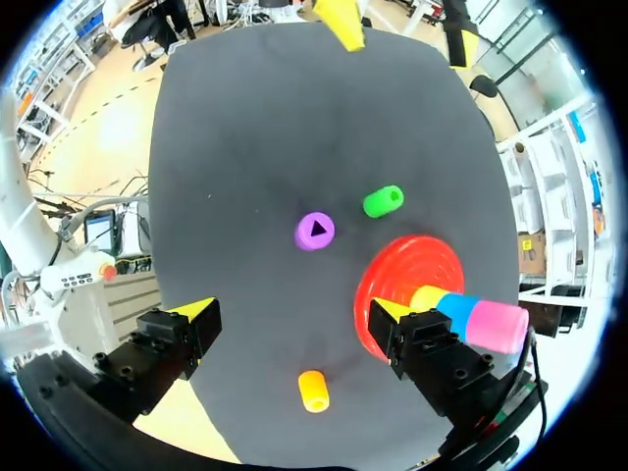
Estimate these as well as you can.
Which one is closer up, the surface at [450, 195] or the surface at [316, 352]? The surface at [316, 352] is nearer.
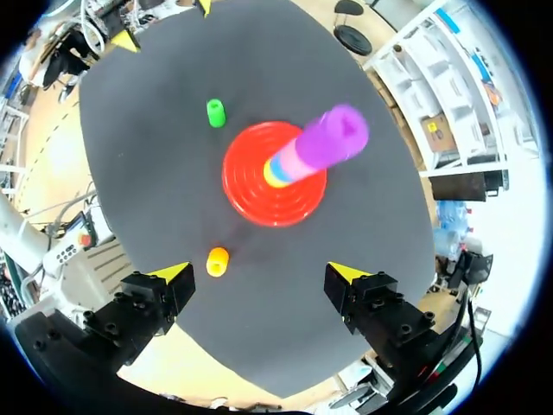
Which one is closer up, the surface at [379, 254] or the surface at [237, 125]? The surface at [237, 125] is nearer.
